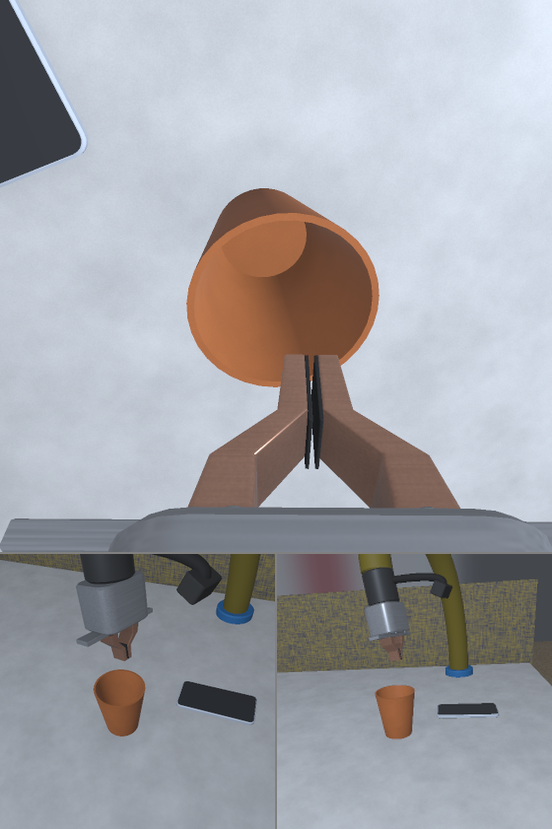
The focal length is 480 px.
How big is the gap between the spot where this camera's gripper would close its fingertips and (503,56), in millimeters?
225

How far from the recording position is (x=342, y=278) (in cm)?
23.6

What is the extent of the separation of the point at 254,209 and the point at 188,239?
0.088 meters

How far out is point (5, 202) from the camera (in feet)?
0.858

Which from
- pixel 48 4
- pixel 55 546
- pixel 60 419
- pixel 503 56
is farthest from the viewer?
pixel 60 419

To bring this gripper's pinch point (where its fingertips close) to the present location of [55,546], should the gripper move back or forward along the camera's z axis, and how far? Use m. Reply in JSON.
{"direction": "back", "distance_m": 0.046}

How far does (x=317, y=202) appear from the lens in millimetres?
283

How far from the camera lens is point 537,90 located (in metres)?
0.272

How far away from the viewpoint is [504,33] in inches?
10.16

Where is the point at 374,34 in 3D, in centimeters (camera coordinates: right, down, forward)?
(5.1, -12.5, 25.0)

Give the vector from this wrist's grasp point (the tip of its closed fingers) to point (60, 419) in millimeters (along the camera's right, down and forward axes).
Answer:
(-152, 65, 182)

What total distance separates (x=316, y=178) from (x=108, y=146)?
114mm

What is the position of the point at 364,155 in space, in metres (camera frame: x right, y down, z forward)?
(0.051, -0.069, 0.275)

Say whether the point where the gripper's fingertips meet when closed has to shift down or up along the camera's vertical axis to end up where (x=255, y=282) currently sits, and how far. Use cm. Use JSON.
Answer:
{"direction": "up", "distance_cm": 2.6}

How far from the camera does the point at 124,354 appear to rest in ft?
1.007

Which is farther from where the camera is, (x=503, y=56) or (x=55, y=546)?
(x=503, y=56)

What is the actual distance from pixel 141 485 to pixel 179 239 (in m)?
0.191

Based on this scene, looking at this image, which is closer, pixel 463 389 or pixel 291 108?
pixel 291 108

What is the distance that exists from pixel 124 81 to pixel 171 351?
0.161 m

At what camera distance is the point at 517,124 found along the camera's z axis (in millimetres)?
278

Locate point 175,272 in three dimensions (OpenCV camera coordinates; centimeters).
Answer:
(-6.0, -0.2, 28.9)

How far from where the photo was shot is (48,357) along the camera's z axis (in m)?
0.301

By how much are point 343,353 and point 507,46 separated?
0.623ft

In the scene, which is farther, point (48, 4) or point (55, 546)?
point (48, 4)

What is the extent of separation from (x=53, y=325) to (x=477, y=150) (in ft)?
0.895

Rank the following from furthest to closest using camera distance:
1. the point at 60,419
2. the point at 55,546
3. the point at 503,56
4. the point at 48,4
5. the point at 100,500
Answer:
the point at 100,500, the point at 60,419, the point at 503,56, the point at 48,4, the point at 55,546

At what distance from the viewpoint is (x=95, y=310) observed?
0.293 meters
